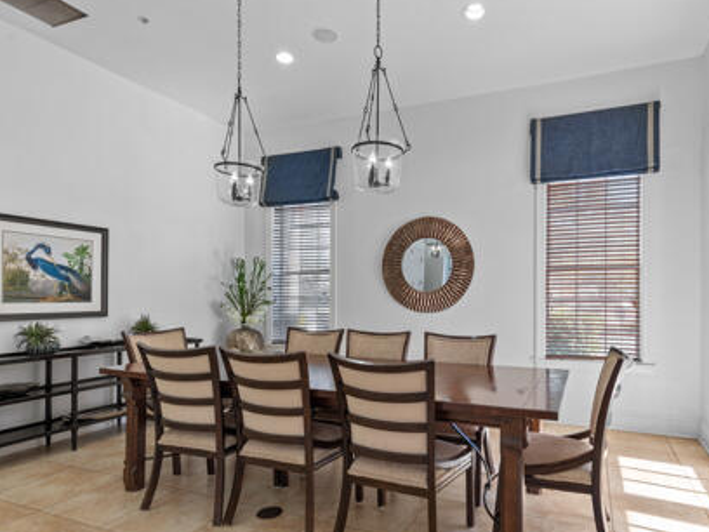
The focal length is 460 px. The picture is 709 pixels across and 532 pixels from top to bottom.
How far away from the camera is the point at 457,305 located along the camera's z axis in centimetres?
454

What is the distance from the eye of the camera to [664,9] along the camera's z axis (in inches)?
123

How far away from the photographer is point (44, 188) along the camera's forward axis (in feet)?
13.6

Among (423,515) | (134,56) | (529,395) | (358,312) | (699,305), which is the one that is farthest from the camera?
(358,312)

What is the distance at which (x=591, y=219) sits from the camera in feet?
13.2

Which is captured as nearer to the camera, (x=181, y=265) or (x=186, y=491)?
(x=186, y=491)

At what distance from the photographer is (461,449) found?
2209 millimetres

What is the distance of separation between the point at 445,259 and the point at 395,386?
9.46 ft

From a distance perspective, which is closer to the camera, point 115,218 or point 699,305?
point 699,305

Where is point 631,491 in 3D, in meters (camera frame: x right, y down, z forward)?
(1.75, 1.42, 2.60)

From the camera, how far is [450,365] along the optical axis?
292 centimetres

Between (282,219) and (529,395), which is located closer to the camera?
(529,395)

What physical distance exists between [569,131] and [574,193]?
0.57 metres

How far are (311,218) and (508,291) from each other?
249 centimetres

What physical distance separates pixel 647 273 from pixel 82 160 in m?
5.08

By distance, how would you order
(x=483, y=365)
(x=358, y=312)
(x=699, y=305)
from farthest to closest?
1. (x=358, y=312)
2. (x=699, y=305)
3. (x=483, y=365)

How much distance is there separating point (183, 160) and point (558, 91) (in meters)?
3.95

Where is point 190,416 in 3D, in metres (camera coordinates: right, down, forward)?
(-0.90, 0.84, 2.61)

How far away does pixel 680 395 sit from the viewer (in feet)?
11.7

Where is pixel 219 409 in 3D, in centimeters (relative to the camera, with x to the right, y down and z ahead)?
(-71, 78, 251)

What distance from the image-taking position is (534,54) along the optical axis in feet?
12.5

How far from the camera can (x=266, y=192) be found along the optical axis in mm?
5757

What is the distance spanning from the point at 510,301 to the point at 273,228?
3068 millimetres
